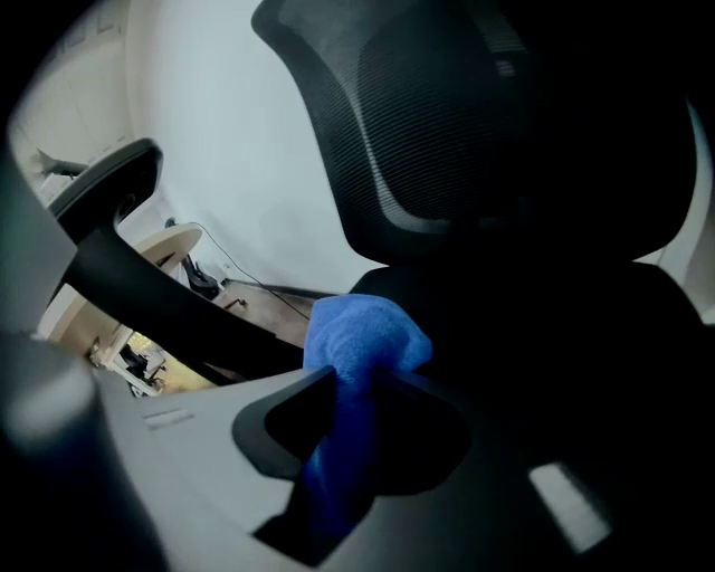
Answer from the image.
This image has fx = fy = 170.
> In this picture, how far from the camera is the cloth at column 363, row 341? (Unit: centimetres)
~10.1 cm.
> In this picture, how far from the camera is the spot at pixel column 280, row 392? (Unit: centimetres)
~5.9 cm.
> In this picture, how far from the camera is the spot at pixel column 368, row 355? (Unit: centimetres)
~9.8 cm.
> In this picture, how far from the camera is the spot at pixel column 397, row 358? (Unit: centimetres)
~10.4 cm.
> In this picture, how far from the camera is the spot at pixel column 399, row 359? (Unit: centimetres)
~10.5 cm.
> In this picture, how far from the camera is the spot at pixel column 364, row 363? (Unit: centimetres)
~9.6 cm.
